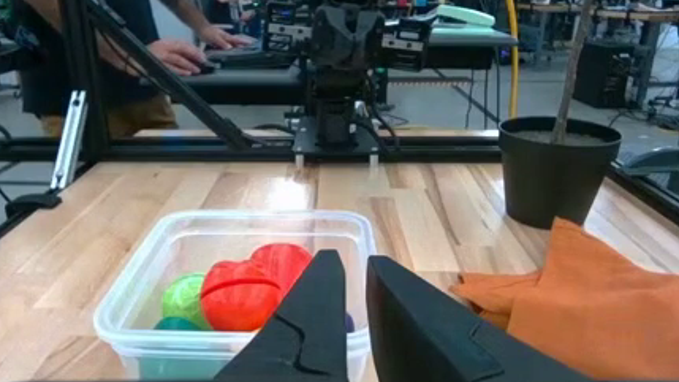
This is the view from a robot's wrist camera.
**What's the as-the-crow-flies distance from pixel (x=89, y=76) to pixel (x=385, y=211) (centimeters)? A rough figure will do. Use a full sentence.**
A string stretched from pixel (x=89, y=76) to pixel (x=385, y=211) would measure 47 cm.

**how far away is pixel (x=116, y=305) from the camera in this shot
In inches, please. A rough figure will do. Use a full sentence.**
Along the camera's viewing axis, pixel (x=116, y=305) is 12 in out.

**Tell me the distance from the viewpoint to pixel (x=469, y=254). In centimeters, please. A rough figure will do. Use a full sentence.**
In this image, the depth of pixel (x=469, y=254) is roughly 51 cm.

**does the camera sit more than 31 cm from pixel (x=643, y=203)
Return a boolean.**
True

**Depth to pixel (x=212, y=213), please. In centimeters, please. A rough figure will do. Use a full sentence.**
Pixel (x=212, y=213) lies at roughly 42 cm from the camera.

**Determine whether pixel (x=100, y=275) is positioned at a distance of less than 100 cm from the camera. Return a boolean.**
True

